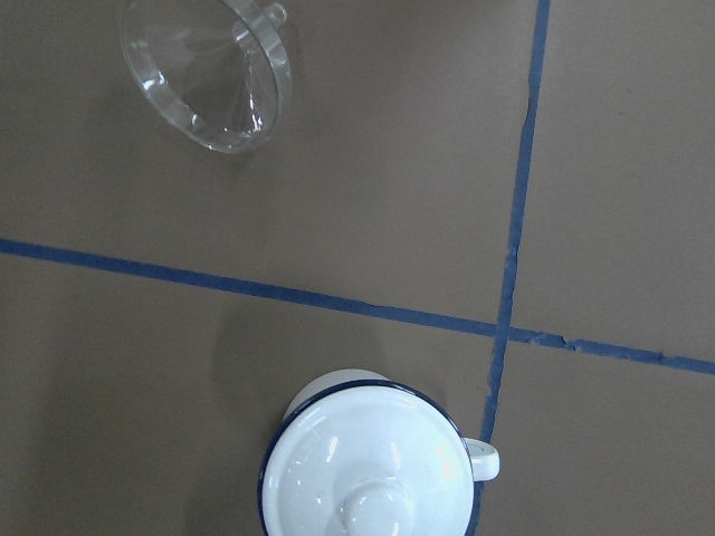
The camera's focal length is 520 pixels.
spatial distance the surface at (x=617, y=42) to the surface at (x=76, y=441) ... 48cm.
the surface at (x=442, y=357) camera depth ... 36cm.
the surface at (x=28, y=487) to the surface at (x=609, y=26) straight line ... 52cm.
